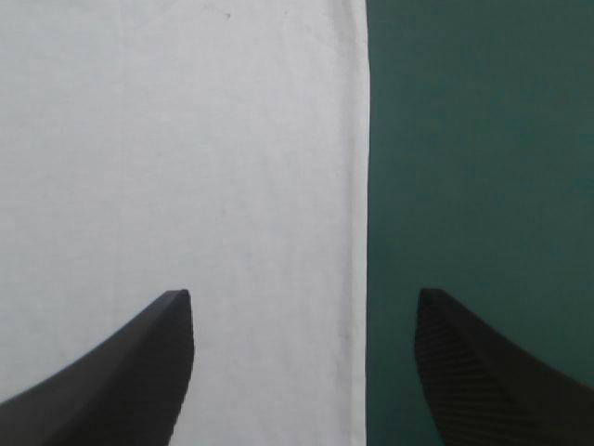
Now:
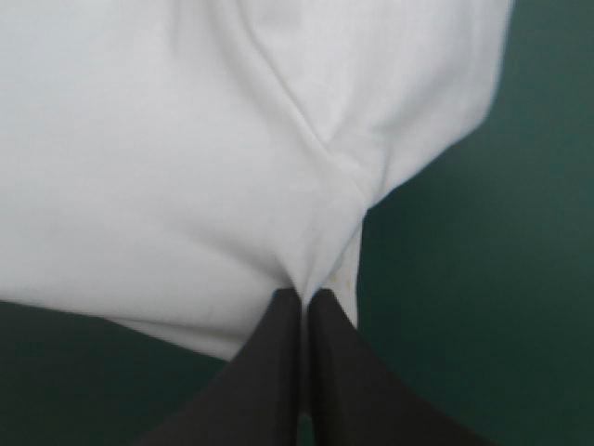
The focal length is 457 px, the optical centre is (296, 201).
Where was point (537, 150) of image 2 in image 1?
[413, 221]
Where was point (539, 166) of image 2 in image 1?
[416, 231]
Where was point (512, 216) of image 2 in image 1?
[405, 263]
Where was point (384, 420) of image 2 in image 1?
on the gripper
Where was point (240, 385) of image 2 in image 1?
on the gripper
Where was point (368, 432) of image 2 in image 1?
on the gripper
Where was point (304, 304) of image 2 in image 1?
on the gripper
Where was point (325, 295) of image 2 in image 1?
on the gripper
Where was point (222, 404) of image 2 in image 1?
on the gripper
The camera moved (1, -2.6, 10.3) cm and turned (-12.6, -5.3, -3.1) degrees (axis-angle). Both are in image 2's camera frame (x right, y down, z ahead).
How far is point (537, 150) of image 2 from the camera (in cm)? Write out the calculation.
Same point in image 1: (413, 221)
Lens distortion: small
Without the rotation = (413, 221) rotated by (12.6, 5.3, 3.1) degrees = (463, 127)
Shift in x = 463 - 537 = -74 px
Pixels from centre = 463 - 296 = 167 px
Depth = (focal length × move right - pixels from centre × move ahead) / shift = (457 × 1 - 167 × 10.3) / (-74) = (457 - 1720.1) / (-74) = -1263.1 / (-74) = 17.1 cm
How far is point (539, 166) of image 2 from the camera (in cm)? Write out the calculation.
Same point in image 1: (416, 231)
Lens distortion: small
Without the rotation = (416, 231) rotated by (12.6, 5.3, 3.1) degrees = (465, 137)
Shift in x = 465 - 539 = -74 px
Pixels from centre = 465 - 296 = 169 px
Depth = (focal length × move right - pixels from centre × move ahead) / shift = (457 × 1 - 169 × 10.3) / (-74) = (457 - 1740.7) / (-74) = -1283.7 / (-74) = 17.3 cm
